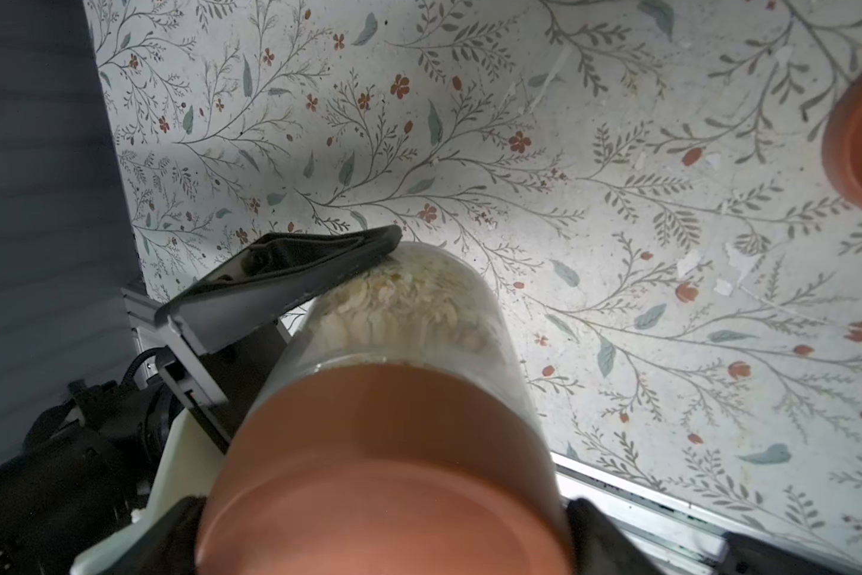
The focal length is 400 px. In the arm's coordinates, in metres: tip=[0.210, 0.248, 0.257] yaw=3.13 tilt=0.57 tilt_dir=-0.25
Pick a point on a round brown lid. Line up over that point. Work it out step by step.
Round brown lid: pixel (369, 552)
Going straight down, the gripper lands at: (391, 523)
Offset right in the image ≈ 0.004 m
Offset up in the image ≈ 0.009 m, ignoring height (the point only appears below the landing spot because of the viewpoint)
Image right, in the arm's axes = (cos(yaw), sin(yaw)) = (cos(3.13), sin(3.13)) = (-1.000, 0.012)
Image up, in the arm's axes = (-sin(yaw), cos(yaw)) = (-0.012, -1.000)
Move = offset right × image right + offset up × image up = 0.004 × (-1.000, 0.012) + 0.009 × (-0.012, -1.000) = (-0.004, -0.009) m
Goal = tip + move = (0.210, 0.248) + (-0.004, -0.009) = (0.206, 0.239) m
Distance to move = √((-0.004)² + (-0.009)²) = 0.010 m
Lined up before moving (within 0.02 m)? 0.010 < 0.02, so yes
